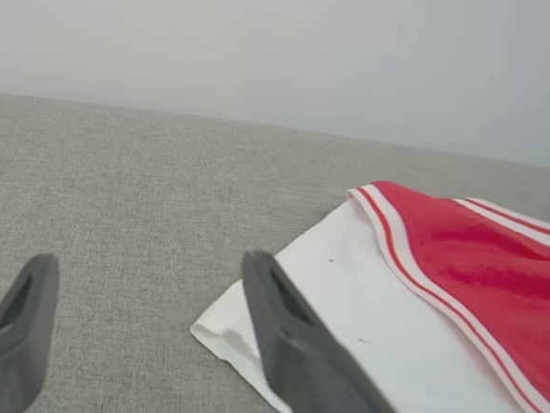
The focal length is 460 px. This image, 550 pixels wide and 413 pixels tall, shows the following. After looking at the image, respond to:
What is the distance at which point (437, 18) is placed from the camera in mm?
563

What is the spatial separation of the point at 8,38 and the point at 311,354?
55.4cm

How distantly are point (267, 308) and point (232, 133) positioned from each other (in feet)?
1.006

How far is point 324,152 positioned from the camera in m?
0.381

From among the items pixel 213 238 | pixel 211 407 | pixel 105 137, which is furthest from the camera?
pixel 105 137

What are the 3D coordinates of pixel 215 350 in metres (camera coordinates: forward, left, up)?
(0.210, 0.027, -0.065)

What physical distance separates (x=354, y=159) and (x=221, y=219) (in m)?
0.138

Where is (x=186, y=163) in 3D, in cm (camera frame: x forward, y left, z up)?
(33.2, 6.3, 3.0)

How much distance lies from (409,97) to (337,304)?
43.0 cm

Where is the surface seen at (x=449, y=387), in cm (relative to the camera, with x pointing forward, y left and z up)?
(22.9, -7.4, -7.9)

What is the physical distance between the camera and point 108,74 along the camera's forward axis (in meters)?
0.531

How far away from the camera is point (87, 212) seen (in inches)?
10.38

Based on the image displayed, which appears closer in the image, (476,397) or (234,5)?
(476,397)

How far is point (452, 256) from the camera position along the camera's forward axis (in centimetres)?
28.4

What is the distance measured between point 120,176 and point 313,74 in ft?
1.123

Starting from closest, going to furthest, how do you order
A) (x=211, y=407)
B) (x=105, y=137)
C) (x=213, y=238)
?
(x=211, y=407)
(x=213, y=238)
(x=105, y=137)

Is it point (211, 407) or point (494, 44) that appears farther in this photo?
point (494, 44)

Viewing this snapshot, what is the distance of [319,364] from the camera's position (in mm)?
77

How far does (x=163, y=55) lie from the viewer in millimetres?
530

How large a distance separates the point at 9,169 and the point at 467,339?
0.924 ft

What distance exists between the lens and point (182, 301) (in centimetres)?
22.8

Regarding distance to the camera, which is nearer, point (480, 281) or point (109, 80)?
point (480, 281)

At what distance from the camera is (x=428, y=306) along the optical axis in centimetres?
26.2
